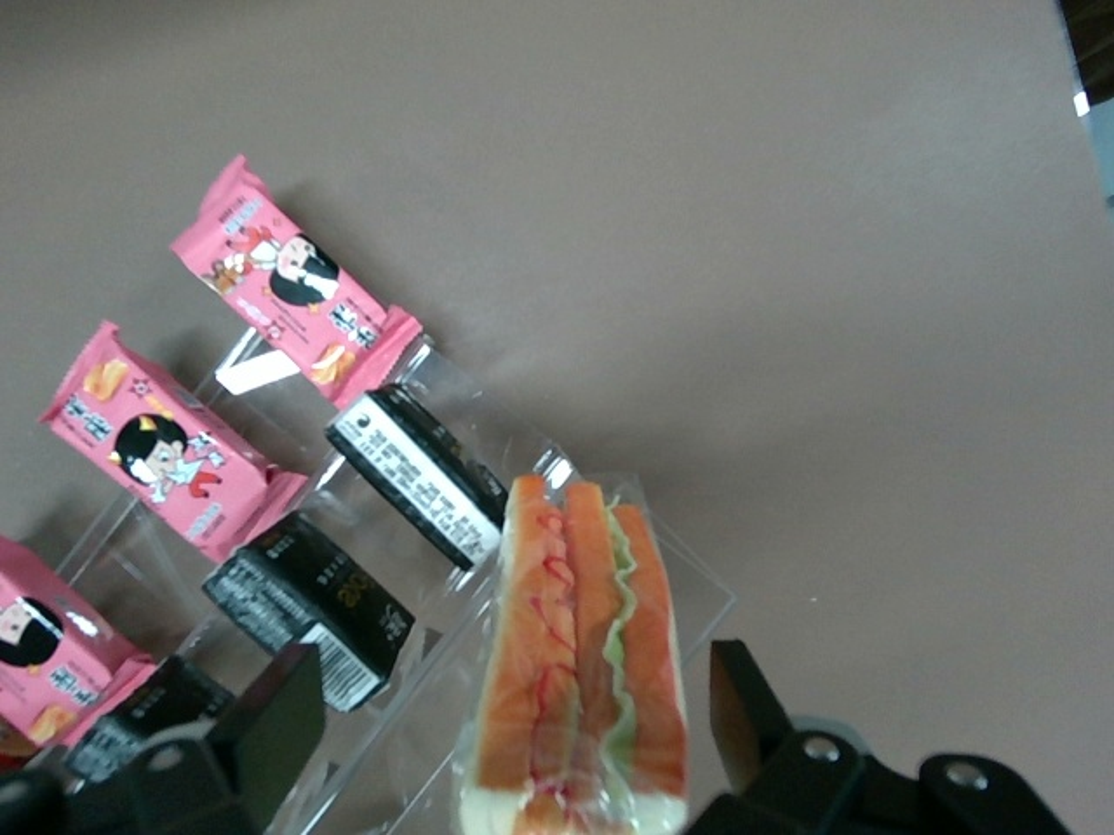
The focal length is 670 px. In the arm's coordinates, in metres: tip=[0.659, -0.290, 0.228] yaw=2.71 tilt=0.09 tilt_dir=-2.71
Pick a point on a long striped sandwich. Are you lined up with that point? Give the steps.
Long striped sandwich: at (582, 734)
Spot straight below the gripper: (523, 623)
Offset right in the picture: about 0.013 m
Offset up in the picture: about -0.017 m
Picture right, in the arm's axes = (cos(yaw), sin(yaw)) = (cos(2.71), sin(2.71)) = (-0.908, 0.418)
Picture up, in the arm's axes = (-sin(yaw), cos(yaw)) = (-0.418, -0.908)
Move = offset right * picture right + offset up * picture up = 0.013 * (-0.908, 0.418) + (-0.017) * (-0.418, -0.908) = (-0.005, 0.021) m
Goal = tip + move = (0.659, -0.290) + (-0.005, 0.021) = (0.654, -0.269) m
Distance to move = sqrt((-0.005)^2 + 0.021^2) = 0.022 m
Lined up (within 0.02 m)? 0.022 >= 0.02, so no
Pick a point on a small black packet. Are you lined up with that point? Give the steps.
Small black packet: at (288, 587)
Spot straight below the gripper: (523, 623)
Offset right in the picture: about -0.085 m
Offset up in the picture: about -0.011 m, after correcting for the viewing angle (in raw pixels, the point is above the landing spot)
Picture right, in the arm's axes = (cos(yaw), sin(yaw)) = (cos(2.71), sin(2.71)) = (-0.908, 0.418)
Picture up, in the arm's axes = (-sin(yaw), cos(yaw)) = (-0.418, -0.908)
Move = offset right * picture right + offset up * picture up = -0.085 * (-0.908, 0.418) + (-0.011) * (-0.418, -0.908) = (0.082, -0.026) m
Goal = tip + move = (0.659, -0.290) + (0.082, -0.026) = (0.741, -0.316) m
Distance to move = sqrt(0.082^2 + (-0.026)^2) = 0.086 m
Lined up (within 0.02 m)? 0.086 >= 0.02, so no
